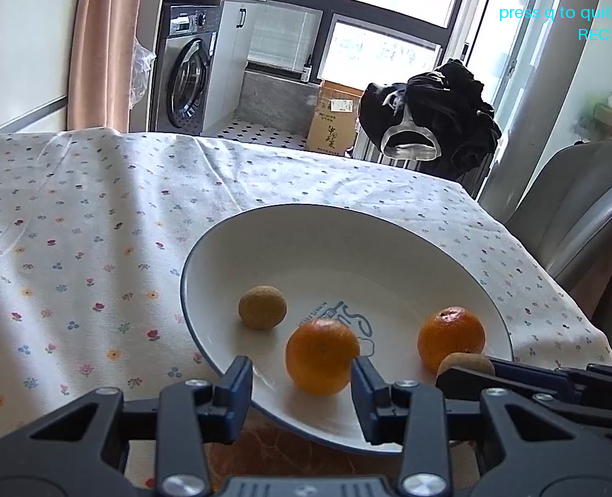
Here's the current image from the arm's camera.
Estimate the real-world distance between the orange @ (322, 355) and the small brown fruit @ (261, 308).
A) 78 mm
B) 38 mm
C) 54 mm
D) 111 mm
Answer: C
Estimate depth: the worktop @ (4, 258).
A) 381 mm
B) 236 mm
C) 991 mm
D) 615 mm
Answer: B
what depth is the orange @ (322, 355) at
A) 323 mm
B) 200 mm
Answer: B
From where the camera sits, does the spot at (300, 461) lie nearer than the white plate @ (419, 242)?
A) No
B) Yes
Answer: B
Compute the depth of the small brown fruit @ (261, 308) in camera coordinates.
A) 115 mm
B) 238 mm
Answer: B
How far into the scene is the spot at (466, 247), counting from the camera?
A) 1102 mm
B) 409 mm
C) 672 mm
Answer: B
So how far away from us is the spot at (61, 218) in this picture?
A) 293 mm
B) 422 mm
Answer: A
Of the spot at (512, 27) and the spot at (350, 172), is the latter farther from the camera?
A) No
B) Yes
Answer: A
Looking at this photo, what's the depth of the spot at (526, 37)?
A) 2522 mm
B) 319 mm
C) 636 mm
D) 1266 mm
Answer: D
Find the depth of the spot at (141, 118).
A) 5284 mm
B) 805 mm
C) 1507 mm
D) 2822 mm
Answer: C
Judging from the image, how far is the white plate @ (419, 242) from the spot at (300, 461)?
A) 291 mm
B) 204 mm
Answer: B
